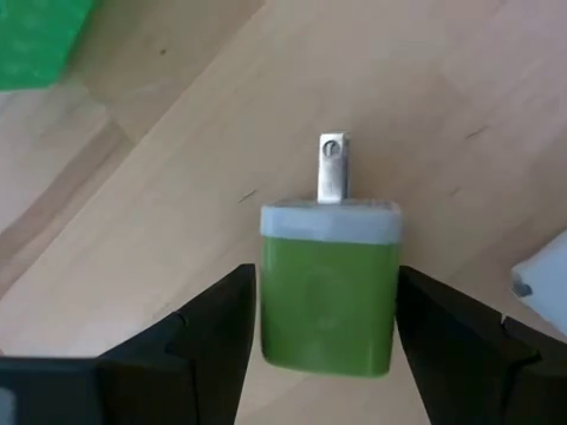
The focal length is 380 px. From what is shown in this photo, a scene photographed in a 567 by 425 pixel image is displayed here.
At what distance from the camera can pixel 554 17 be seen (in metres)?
0.100

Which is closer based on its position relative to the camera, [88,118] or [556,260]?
[556,260]

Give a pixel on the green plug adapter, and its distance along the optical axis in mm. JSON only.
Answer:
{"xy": [327, 283], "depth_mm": 86}

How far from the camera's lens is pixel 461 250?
0.110m

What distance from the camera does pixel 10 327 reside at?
14.9 centimetres

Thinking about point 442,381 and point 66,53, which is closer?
point 442,381

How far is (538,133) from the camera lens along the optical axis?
10.3 centimetres

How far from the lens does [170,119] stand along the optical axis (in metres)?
0.126

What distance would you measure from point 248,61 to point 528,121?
0.267 ft

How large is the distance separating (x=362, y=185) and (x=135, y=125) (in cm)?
7.8

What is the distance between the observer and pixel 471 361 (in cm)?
6.6

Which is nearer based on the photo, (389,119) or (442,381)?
(442,381)

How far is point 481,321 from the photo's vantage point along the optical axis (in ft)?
0.230

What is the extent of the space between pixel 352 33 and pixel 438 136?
39 millimetres

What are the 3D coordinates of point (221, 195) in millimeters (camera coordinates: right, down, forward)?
(-20, -6, 124)

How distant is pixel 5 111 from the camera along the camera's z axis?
13.9 centimetres

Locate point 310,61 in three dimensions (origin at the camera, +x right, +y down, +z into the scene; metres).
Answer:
(0.008, -0.045, 0.114)

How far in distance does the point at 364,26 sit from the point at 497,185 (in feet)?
0.193
